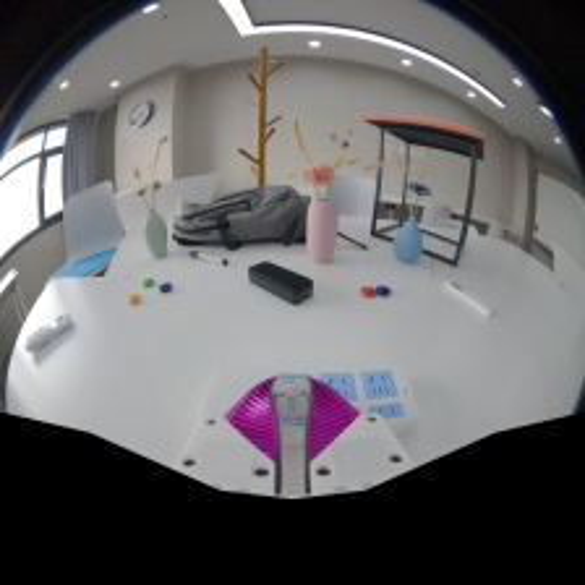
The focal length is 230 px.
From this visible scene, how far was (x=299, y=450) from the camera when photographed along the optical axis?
17.8 cm

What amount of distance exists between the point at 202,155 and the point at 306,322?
2755 mm

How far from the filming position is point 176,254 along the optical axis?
0.632 metres

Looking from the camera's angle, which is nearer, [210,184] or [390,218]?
[210,184]

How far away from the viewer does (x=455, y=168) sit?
218.3cm

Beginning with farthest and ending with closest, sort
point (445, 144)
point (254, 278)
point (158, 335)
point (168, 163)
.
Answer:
point (168, 163) → point (445, 144) → point (254, 278) → point (158, 335)

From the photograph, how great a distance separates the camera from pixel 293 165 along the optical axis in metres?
2.361

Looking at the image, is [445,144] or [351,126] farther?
[351,126]

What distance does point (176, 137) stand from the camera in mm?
1903

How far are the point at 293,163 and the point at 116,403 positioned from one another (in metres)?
2.707

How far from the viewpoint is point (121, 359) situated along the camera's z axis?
256 millimetres

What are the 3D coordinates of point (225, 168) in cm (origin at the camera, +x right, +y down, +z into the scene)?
(-79.0, -145.4, 233.4)

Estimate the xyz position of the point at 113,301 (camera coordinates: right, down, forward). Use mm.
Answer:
(-398, 22, 388)

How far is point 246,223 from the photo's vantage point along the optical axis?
63.6 centimetres

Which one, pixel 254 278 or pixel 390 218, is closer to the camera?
pixel 254 278

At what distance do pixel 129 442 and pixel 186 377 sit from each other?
12.2cm

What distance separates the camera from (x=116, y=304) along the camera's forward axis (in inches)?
15.00

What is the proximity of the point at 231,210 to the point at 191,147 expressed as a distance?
2377 mm

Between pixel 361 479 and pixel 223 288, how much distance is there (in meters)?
0.434

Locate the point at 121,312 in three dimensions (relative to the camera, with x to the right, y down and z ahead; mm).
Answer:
(-342, 41, 358)

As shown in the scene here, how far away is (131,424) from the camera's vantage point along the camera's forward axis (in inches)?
6.78

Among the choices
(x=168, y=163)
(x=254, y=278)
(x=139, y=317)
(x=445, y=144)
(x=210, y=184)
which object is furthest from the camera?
(x=168, y=163)

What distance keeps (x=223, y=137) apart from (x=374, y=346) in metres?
2.784
